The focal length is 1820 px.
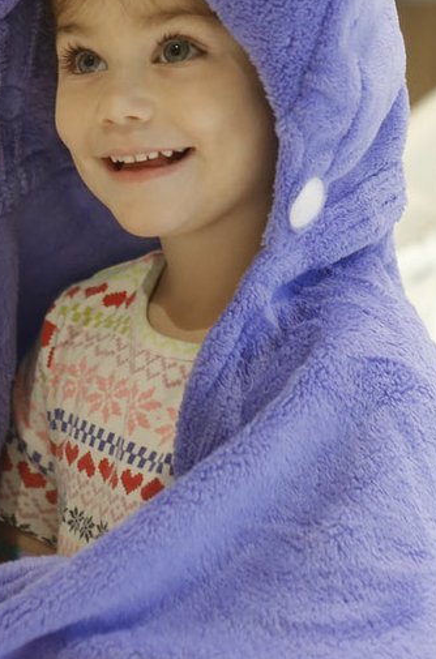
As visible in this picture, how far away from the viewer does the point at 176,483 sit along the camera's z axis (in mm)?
943

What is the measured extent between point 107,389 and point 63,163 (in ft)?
0.54

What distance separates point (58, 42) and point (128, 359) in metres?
0.19

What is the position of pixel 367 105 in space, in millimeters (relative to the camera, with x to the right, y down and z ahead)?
(80, -120, 976)

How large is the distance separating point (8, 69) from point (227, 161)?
176mm

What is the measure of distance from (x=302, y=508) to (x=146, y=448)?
0.45 feet

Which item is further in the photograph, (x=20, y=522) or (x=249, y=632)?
(x=20, y=522)

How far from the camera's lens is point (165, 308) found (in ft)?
3.67

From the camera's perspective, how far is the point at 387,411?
96cm

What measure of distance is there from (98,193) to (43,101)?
5.1 inches

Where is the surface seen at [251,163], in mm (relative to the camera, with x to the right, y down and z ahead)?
(19, -93, 1020)

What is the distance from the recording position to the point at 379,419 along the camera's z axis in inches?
37.6

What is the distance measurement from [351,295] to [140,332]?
0.16 meters

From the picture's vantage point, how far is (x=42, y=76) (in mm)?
1127

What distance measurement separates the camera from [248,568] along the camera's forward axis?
0.95 m

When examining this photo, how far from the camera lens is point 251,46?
0.95 metres

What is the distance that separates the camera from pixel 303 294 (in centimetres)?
101

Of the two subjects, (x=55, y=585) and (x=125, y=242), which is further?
(x=125, y=242)

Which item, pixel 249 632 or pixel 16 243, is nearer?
pixel 249 632

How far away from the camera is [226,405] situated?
0.99 metres

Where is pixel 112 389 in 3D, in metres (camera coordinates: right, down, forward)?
(-0.06, 0.04, 1.09)
